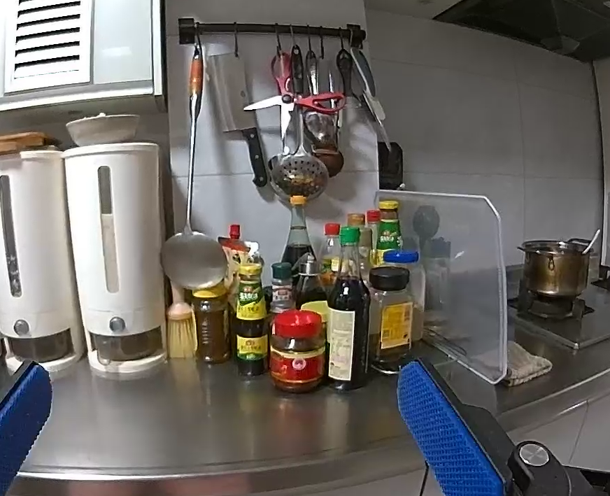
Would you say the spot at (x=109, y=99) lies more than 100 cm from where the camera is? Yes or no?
No
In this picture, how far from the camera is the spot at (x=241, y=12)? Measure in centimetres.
80
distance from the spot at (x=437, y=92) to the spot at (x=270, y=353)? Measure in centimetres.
85
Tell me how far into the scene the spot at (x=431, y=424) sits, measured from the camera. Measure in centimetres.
10
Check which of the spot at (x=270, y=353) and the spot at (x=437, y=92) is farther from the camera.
spot at (x=437, y=92)
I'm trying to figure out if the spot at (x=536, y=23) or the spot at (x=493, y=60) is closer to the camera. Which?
spot at (x=536, y=23)
